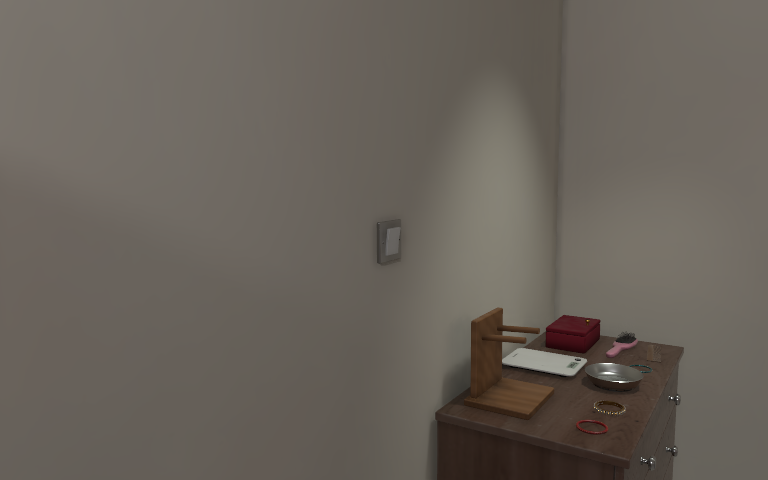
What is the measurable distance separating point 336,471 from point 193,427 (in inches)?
15.41

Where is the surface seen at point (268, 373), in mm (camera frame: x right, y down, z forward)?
(-189, 219, 964)

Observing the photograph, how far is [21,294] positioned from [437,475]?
1.13 meters

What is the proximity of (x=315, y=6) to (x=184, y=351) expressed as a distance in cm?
60.7

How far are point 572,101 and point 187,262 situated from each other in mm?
1730

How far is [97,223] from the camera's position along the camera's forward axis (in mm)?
702

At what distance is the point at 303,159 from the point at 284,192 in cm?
7.3

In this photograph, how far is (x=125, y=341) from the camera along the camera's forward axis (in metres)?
0.74

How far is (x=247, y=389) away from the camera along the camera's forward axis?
3.038 ft

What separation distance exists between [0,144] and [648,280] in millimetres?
1991

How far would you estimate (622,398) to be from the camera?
1521 mm

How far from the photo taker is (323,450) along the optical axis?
1100 millimetres

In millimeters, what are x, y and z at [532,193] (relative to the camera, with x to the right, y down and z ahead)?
(500, -157, 1982)

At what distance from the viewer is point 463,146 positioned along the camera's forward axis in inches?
59.81

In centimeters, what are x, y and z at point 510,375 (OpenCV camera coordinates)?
(36.4, 39.0, 169.5)

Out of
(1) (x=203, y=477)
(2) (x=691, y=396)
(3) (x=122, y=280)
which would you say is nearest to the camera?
(3) (x=122, y=280)

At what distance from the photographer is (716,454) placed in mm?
2012

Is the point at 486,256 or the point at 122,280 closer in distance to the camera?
the point at 122,280

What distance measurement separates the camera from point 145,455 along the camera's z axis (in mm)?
777

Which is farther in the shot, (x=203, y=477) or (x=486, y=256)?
(x=486, y=256)

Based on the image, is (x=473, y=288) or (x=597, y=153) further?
(x=597, y=153)

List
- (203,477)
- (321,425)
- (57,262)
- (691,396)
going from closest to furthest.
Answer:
(57,262), (203,477), (321,425), (691,396)

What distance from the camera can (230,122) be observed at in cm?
86.5
